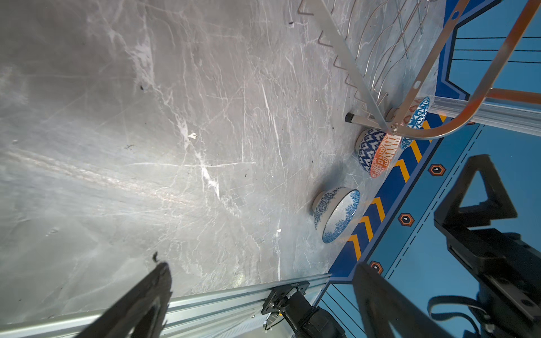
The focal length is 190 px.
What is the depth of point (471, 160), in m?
0.199
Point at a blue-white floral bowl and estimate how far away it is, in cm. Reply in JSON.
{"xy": [335, 204], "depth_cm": 34.2}
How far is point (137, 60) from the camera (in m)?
0.138
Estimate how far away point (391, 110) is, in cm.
45.5
